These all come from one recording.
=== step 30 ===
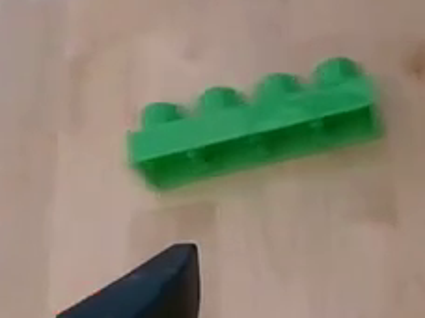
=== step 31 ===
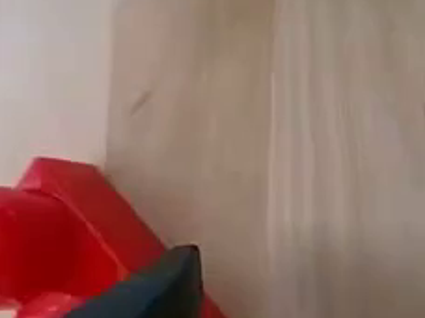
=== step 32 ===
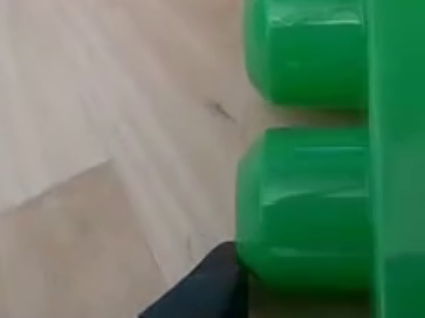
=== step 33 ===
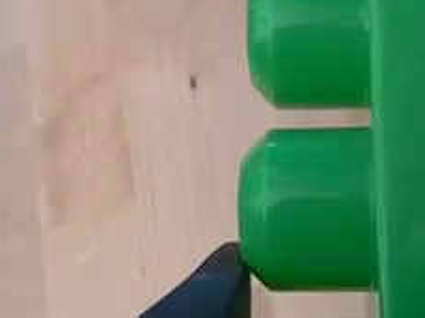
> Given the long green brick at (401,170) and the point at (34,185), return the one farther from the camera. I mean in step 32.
Of the long green brick at (401,170) and the point at (34,185), the one farther from the camera is the point at (34,185).
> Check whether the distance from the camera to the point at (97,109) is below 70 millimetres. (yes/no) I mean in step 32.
No.
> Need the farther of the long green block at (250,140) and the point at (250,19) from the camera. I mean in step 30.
Of the long green block at (250,140) and the point at (250,19), the more distant from the viewpoint is the point at (250,19).
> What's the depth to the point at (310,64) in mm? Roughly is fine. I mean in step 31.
The point at (310,64) lies at roughly 129 millimetres from the camera.
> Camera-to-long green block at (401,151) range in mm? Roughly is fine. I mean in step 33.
The camera's distance to the long green block at (401,151) comes out to 80 millimetres.
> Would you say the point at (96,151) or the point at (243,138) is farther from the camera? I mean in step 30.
Of the point at (96,151) and the point at (243,138), the camera is farther from the point at (96,151).
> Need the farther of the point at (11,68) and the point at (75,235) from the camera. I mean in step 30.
Comparing the point at (11,68) with the point at (75,235), the object at greater depth is the point at (11,68).
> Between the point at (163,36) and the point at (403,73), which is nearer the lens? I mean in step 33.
Of the two, the point at (403,73) and the point at (163,36), the one nearest the camera is the point at (403,73).
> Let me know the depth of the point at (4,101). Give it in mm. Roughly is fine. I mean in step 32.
The distance from the camera to the point at (4,101) is 118 millimetres.
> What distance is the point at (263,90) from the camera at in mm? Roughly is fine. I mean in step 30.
The image puts the point at (263,90) at a depth of 308 millimetres.
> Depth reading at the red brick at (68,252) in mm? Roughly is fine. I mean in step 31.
Seen from the camera, the red brick at (68,252) lies at a depth of 133 millimetres.
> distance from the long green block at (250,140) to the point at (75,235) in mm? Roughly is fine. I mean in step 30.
The point at (75,235) lies at a distance from the long green block at (250,140) of about 111 millimetres.
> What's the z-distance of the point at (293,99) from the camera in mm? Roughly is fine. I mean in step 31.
The depth of the point at (293,99) is 131 millimetres.
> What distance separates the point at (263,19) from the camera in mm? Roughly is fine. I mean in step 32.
The point at (263,19) lies at roughly 94 millimetres from the camera.
